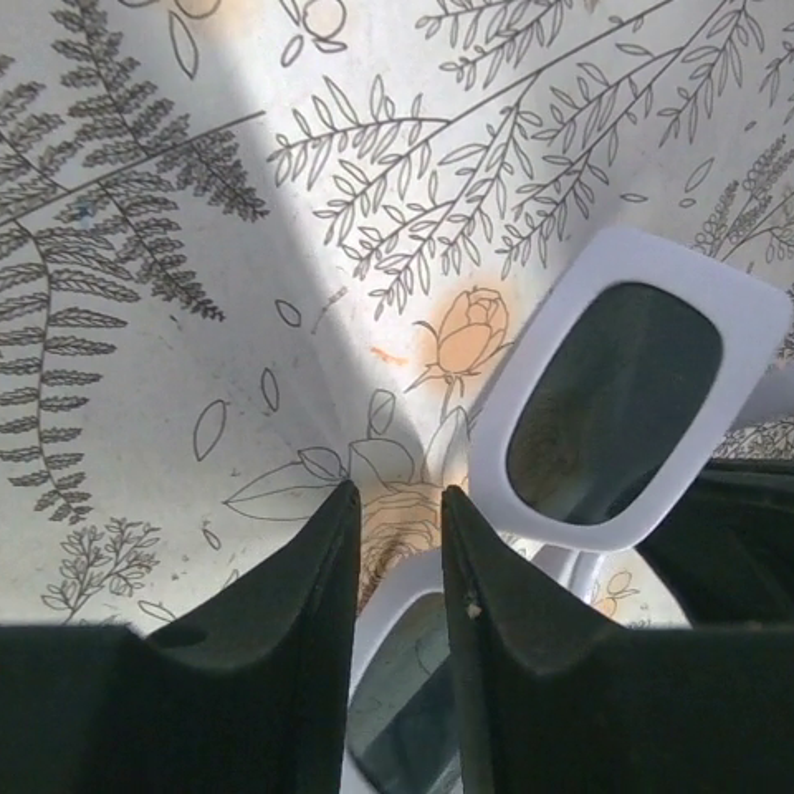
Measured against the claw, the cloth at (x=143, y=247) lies left.
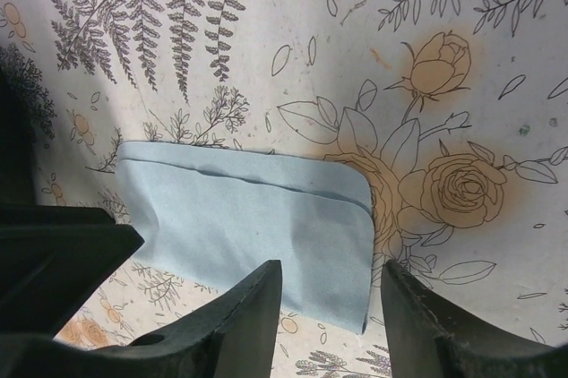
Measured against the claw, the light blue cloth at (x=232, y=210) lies left.
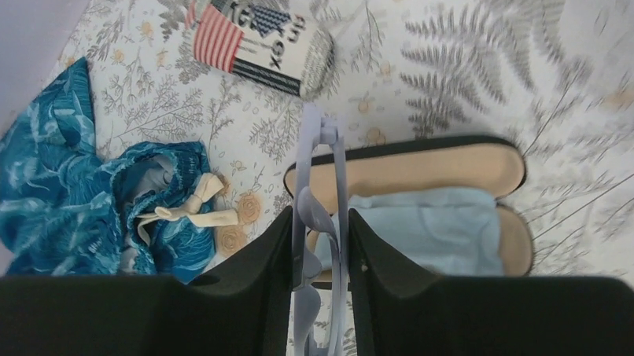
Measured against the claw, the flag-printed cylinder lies left.
